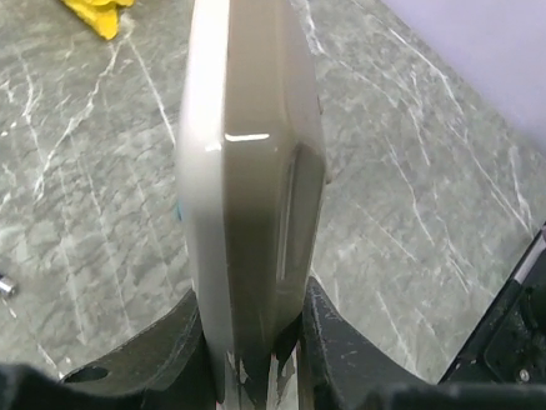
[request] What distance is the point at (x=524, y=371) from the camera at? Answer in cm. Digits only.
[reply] 41.0
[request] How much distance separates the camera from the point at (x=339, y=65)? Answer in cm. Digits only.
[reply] 56.8
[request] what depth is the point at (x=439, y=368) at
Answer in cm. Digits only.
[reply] 39.6
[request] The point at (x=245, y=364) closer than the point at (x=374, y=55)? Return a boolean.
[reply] true
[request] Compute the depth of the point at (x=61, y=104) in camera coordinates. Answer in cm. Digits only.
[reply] 39.8
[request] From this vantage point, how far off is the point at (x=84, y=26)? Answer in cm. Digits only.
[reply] 45.2
